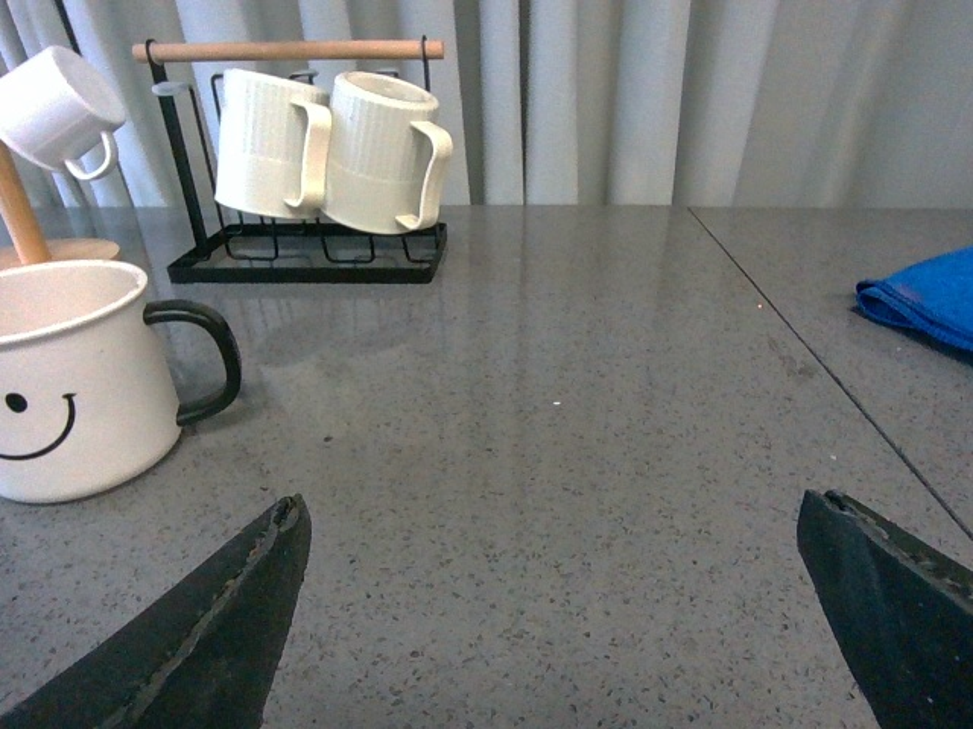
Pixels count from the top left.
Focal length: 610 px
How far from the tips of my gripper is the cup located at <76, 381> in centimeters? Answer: Around 22.8 cm
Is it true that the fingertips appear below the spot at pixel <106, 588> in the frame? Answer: No
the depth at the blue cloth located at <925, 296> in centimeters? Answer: Around 40.2 cm
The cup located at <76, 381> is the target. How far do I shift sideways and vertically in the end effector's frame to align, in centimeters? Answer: 17.6 cm to the left, 5.7 cm down
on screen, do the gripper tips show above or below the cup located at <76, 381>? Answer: Below
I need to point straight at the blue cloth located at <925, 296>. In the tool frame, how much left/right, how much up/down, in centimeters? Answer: 28.5 cm to the right, 8.8 cm down
